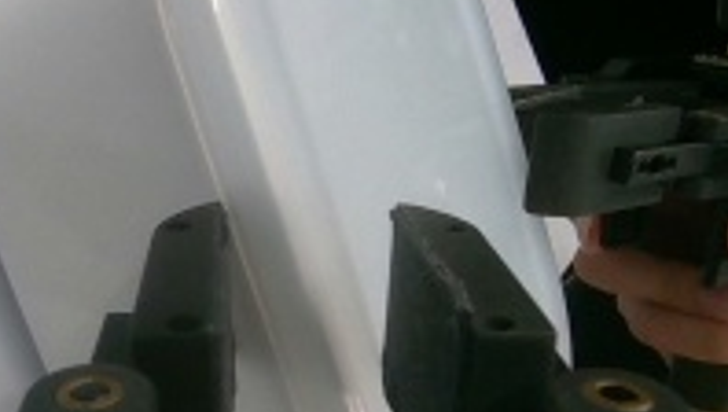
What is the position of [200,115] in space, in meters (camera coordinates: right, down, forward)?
(-0.021, -0.012, 0.104)

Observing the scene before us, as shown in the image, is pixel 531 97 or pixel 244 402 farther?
pixel 531 97

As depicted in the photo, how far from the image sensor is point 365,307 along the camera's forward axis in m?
0.110

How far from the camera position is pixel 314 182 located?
0.107 meters

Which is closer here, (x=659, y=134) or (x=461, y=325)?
(x=461, y=325)

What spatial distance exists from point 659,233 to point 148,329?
0.202m

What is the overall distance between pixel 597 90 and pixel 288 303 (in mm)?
161

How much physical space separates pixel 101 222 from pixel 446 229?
5.2 cm

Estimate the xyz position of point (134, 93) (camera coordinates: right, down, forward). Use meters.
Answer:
(-0.031, -0.015, 0.107)

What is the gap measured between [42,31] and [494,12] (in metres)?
0.392

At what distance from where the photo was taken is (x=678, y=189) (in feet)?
0.692

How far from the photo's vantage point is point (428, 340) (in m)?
0.091

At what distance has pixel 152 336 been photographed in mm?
74

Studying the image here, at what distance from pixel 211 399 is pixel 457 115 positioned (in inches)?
4.43

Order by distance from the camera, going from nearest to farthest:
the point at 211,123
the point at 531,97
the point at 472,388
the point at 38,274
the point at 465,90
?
1. the point at 472,388
2. the point at 211,123
3. the point at 38,274
4. the point at 465,90
5. the point at 531,97

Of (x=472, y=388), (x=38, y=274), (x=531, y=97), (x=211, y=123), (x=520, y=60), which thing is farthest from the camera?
(x=520, y=60)

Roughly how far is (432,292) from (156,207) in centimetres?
4.3

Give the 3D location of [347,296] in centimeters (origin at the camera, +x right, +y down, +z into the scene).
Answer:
(-0.2, 1.2, 10.6)

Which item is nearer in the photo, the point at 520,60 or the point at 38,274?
the point at 38,274

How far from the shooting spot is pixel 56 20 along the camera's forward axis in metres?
0.113

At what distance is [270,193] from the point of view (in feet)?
0.333

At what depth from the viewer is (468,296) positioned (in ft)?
0.280

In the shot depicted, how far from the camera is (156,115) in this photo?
0.349 ft
